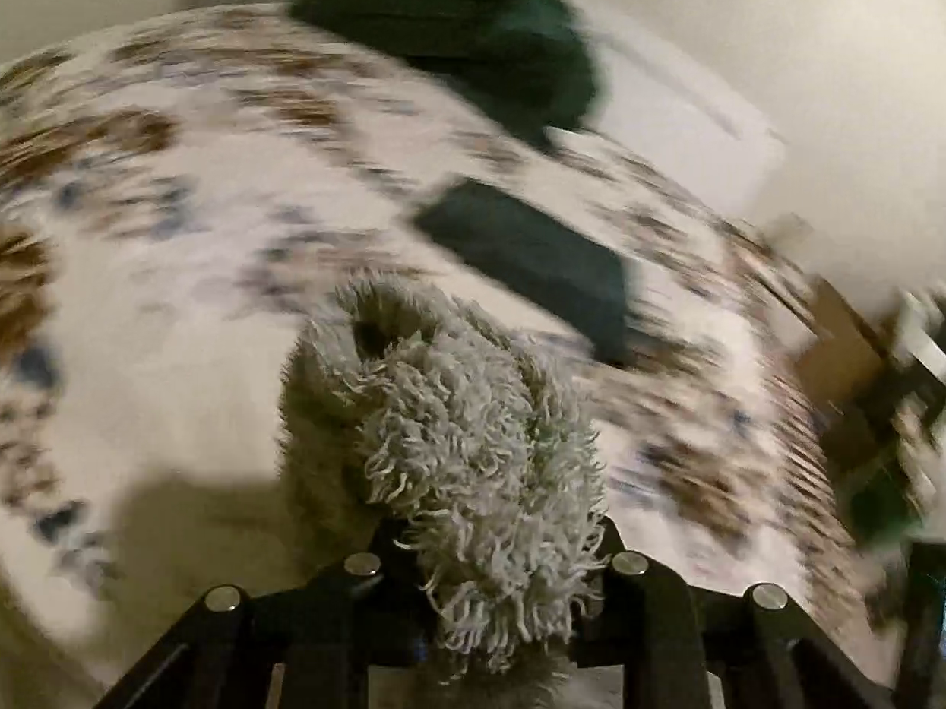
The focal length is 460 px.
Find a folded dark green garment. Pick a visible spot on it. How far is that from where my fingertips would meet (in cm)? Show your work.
Where the fingertips would meet: at (491, 470), depth ≈ 13.1 cm
Folded dark green garment: at (533, 261), depth ≈ 57.1 cm
Forward = object depth - fingertip depth = 57.1 - 13.1 = 44.0 cm
Right of the fingertips ≈ 5.2 cm
Down from the fingertips ≈ -14.5 cm
Total distance = √(forward² + right² + down²) = √(44.0² + 5.2² + (-14.5)²) = 46.6 cm
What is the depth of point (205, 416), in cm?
27.5
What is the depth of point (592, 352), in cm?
52.4
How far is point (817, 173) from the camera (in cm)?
149.6
